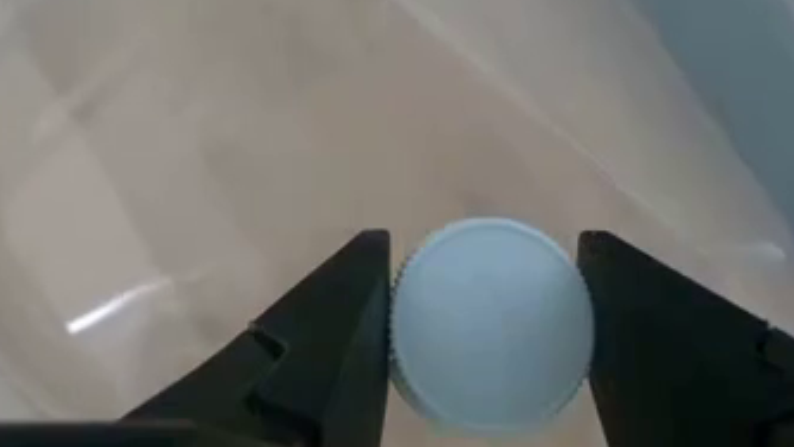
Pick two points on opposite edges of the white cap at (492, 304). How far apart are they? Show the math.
Actual size ≈ 2.5 cm
Endpoints: (492, 219), (492, 433)
Apparent size = 433 − 219 = 214 px
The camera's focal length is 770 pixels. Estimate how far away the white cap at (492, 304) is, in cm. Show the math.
Depth = focal length × actual size / apparent size = 770 × 2.5 / 214 = 9.0 cm
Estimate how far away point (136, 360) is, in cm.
16.5
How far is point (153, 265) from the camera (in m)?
0.170
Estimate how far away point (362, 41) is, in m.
0.187
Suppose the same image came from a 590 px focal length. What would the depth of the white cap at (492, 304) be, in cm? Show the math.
Depth = focal length × actual size / apparent size = 590 × 2.5 / 214 = 6.9 cm
